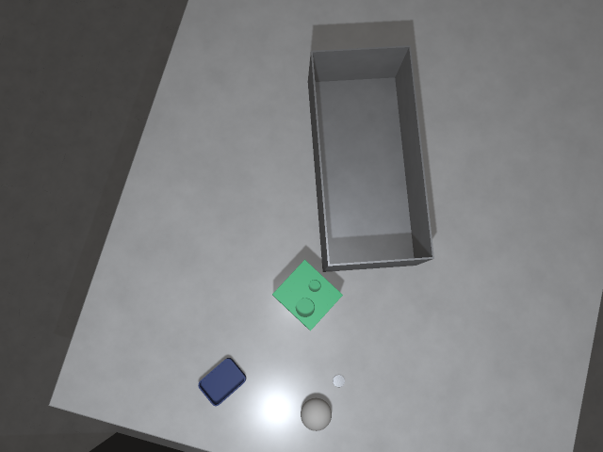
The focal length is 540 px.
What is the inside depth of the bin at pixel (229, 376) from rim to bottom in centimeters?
2.0
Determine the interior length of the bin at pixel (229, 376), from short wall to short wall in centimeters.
7.2
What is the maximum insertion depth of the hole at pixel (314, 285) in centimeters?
1.3
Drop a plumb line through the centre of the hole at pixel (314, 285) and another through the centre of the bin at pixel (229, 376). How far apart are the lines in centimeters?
24.2
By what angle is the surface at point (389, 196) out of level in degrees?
0
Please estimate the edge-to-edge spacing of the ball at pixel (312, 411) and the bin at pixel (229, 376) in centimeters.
11.4
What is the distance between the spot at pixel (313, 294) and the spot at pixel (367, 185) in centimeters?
25.6
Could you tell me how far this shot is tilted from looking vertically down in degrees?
9
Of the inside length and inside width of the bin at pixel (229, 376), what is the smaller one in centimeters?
5.1
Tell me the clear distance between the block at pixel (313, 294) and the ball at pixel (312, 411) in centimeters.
12.3
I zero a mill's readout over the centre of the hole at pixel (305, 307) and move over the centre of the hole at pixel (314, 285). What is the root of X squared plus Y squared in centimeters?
4.2
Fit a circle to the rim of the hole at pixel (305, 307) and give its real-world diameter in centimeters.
3.4
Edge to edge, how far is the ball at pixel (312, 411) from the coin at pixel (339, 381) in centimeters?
3.7
